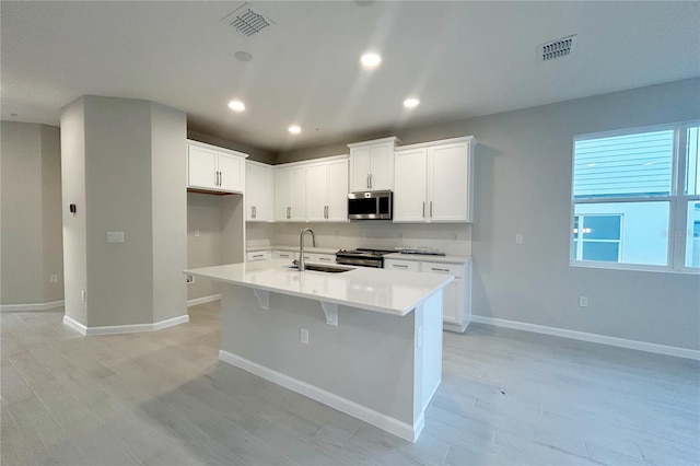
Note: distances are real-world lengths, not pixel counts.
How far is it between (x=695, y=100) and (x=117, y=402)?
19.4 ft

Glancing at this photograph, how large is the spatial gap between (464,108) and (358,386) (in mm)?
3464

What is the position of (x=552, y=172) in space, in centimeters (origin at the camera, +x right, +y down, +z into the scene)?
(250, -75, 362)

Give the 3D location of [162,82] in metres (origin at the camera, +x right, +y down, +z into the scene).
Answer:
(-1.99, -1.60, 3.11)

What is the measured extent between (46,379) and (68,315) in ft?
5.69

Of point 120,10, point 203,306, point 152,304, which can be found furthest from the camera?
point 203,306

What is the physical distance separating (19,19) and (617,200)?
18.9 ft

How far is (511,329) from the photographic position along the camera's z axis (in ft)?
12.5

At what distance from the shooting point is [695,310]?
296 cm

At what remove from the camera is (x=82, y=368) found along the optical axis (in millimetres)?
2742

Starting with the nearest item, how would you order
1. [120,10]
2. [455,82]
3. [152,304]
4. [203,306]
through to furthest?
[120,10]
[455,82]
[152,304]
[203,306]

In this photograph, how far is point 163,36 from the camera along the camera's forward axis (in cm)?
233

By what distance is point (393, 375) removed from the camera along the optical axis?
6.29ft

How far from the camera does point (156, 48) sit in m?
2.49

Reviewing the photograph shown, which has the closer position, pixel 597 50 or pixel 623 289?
pixel 597 50

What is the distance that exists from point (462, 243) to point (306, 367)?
2825 mm

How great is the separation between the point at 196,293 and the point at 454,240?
168 inches

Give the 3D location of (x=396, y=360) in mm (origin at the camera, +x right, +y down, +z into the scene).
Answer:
(301, 826, 1900)

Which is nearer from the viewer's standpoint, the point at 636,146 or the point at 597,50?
the point at 597,50

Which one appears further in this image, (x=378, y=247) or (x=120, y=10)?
(x=378, y=247)

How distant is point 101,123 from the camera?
3467mm

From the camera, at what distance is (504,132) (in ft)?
12.7

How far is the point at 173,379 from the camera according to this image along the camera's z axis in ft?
8.37
